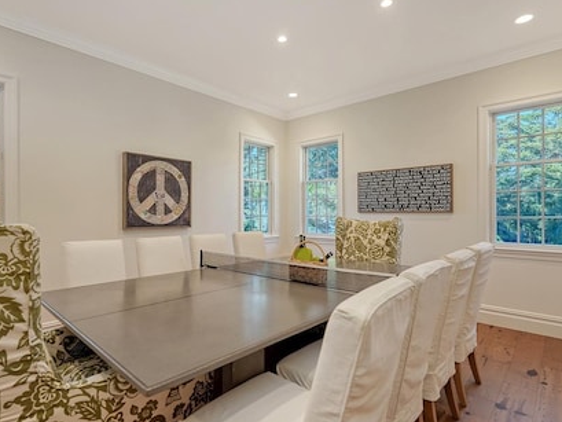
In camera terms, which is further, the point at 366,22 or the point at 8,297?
the point at 366,22

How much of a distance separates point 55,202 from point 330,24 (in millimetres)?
3027

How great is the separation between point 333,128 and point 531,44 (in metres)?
2.36

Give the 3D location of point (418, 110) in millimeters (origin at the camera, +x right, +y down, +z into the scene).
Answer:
(1691, -1259, 4229)

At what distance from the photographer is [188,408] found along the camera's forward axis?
145 cm

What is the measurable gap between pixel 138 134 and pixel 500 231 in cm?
415

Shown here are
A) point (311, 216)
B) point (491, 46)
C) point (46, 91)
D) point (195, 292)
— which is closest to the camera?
point (195, 292)

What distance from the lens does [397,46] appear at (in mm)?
3387

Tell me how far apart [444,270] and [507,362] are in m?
2.07

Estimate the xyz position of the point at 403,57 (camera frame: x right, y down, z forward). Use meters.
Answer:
(1.30, -1.67, 3.64)

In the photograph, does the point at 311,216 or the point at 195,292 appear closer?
the point at 195,292

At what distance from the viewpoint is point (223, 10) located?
2.68 meters

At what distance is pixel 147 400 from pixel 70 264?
134 cm

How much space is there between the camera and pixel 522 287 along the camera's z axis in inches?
141

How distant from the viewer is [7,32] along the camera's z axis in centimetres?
266

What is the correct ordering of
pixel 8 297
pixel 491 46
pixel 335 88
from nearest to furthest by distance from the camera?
pixel 8 297 < pixel 491 46 < pixel 335 88

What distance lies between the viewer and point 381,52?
353cm

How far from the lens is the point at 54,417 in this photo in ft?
3.54

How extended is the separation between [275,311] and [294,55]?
2905 mm

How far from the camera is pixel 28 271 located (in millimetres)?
1019

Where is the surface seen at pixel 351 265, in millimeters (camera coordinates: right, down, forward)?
(573, 457, 2837)

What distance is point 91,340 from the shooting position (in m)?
1.22
